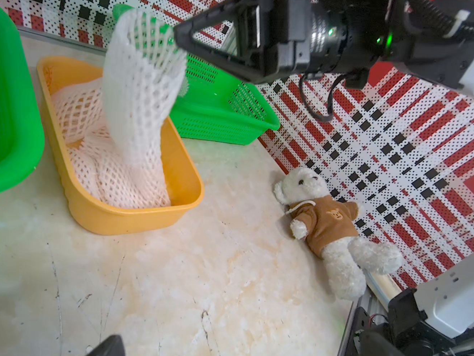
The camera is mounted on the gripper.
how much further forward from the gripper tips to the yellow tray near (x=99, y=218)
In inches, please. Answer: Approximately 6.4 inches.
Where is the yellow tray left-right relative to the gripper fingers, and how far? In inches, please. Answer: Left by 5.8 inches.
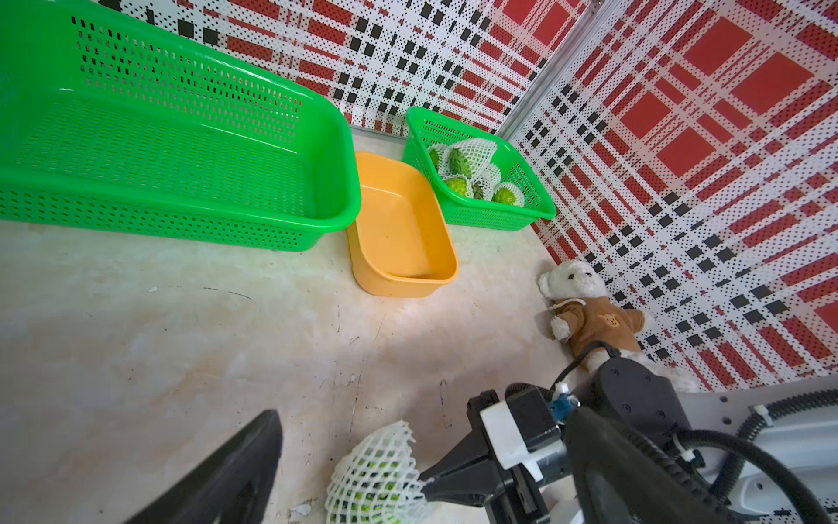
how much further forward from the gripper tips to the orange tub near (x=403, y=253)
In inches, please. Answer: Approximately 15.2 inches.
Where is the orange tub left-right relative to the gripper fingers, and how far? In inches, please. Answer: Left by 1.3 inches.
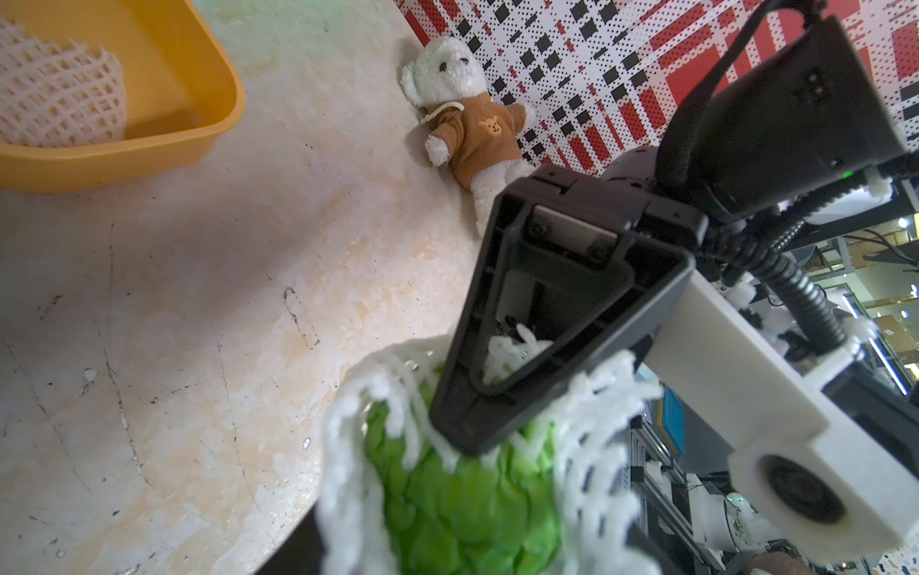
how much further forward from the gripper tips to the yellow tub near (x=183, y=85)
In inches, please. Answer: Approximately 9.9 inches.
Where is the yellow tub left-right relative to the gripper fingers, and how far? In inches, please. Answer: Left by 9.3 inches.
